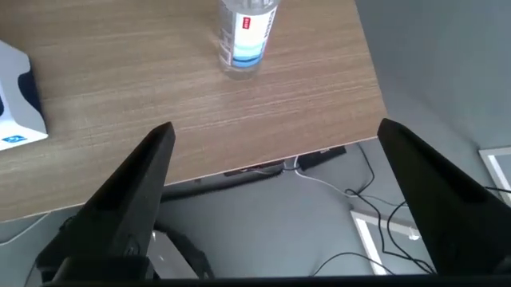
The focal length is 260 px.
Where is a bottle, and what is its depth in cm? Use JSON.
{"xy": [247, 15], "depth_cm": 20.2}
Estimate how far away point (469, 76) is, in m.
1.254
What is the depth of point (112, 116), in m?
0.312
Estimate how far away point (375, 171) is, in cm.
112.1
